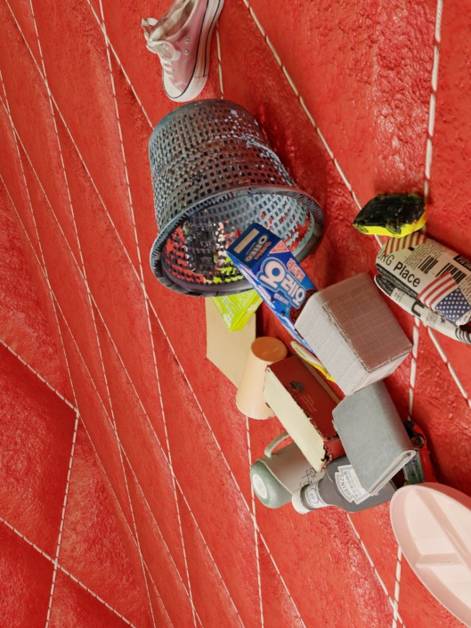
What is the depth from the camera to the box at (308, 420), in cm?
120.7
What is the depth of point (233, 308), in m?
1.24
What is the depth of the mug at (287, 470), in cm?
129.5
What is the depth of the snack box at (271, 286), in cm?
103.8
